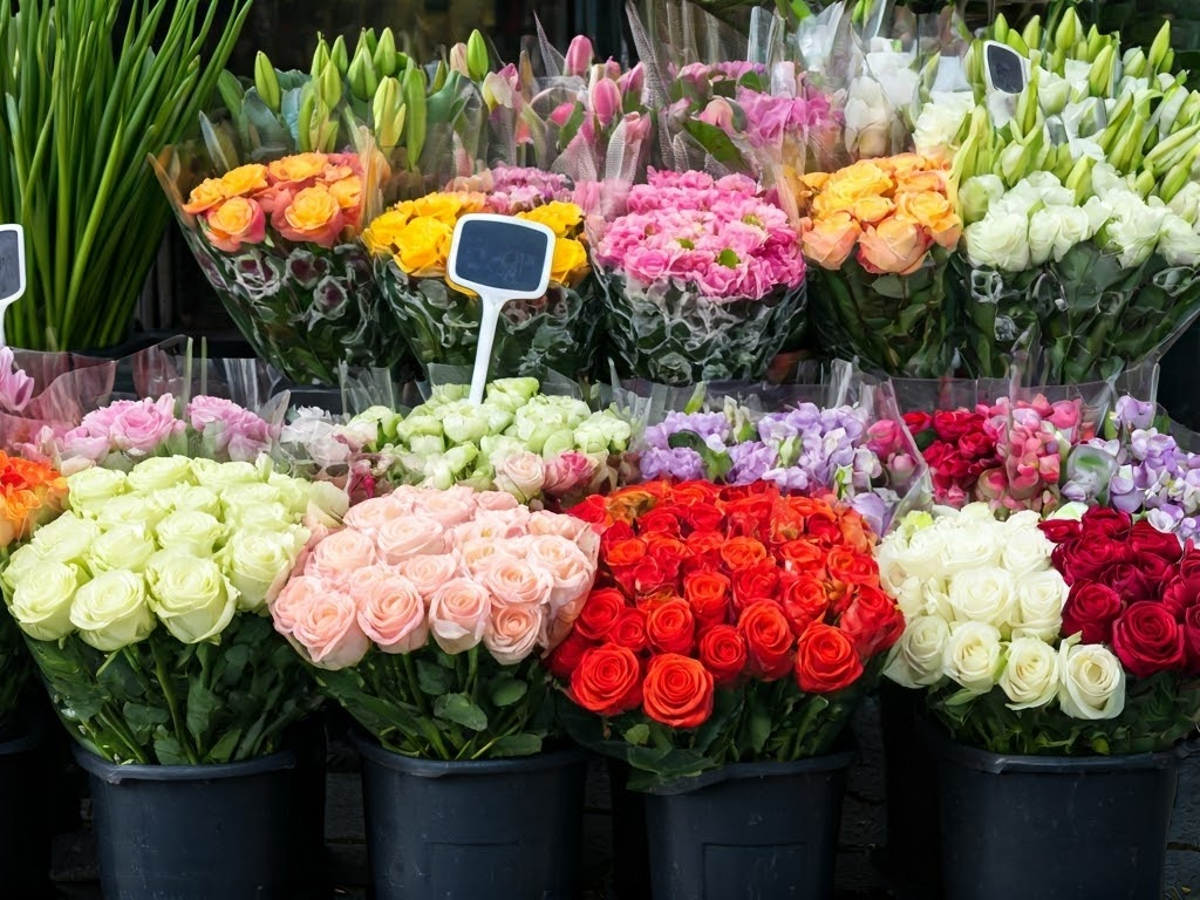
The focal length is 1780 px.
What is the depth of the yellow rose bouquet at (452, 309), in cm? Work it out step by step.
Edge pixels: (376, 271), (592, 272)
Actual span ~ 30.0 cm
Span in pixels = sqrt((592 - 376)**2 + (272 - 271)**2) = 216 px
Depth = focal length * actual span / span in pixels = 1780 * 30.0 / 216 = 247.2 cm
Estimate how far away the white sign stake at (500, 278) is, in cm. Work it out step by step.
Edge pixels: (507, 215), (480, 404)
Actual span ~ 24.2 cm
Span in pixels = sqrt((507 - 480)**2 + (404 - 215)**2) = 191 px
Depth = focal length * actual span / span in pixels = 1780 * 24.2 / 191 = 225.5 cm
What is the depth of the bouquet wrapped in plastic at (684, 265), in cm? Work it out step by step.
Edge pixels: (595, 269), (805, 269)
Actual span ~ 28.3 cm
Span in pixels = 805 - 595 = 210 px
Depth = focal length * actual span / span in pixels = 1780 * 28.3 / 210 = 239.9 cm
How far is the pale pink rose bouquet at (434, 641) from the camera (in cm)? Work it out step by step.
Edge pixels: (272, 604), (584, 602)
Actual span ~ 31.8 cm
Span in pixels = sqrt((584 - 272)**2 + (604 - 602)**2) = 312 px
Depth = focal length * actual span / span in pixels = 1780 * 31.8 / 312 = 181.4 cm
